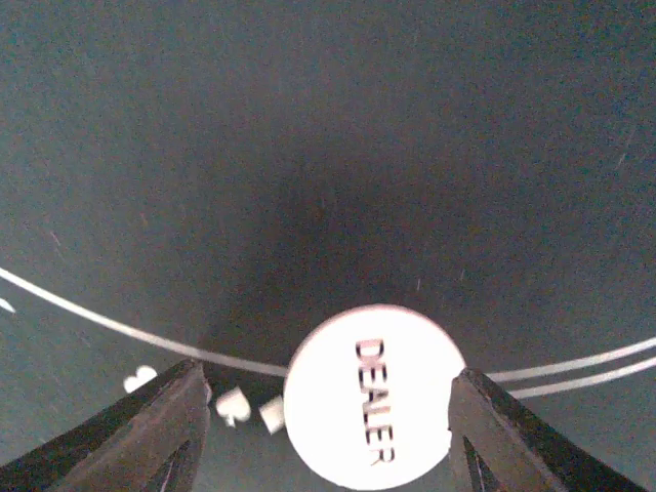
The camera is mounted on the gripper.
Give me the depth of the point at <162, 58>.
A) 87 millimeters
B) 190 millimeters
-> A
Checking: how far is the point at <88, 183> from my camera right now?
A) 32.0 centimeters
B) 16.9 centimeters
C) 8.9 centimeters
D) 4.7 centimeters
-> C
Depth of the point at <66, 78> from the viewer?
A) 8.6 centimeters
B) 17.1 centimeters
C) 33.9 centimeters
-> A
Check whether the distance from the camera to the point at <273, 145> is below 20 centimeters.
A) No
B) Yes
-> B
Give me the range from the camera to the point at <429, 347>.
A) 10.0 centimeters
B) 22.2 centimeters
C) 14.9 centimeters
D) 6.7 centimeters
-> A
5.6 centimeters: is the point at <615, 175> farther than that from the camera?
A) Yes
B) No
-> A
